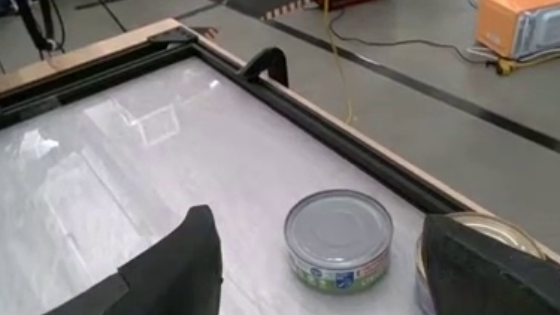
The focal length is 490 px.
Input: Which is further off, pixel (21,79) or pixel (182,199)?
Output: pixel (21,79)
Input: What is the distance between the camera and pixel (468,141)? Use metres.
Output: 1.86 meters
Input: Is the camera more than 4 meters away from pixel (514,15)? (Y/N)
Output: N
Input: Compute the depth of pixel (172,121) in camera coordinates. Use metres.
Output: 0.61 meters
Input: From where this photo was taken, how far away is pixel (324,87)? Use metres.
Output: 2.27 meters
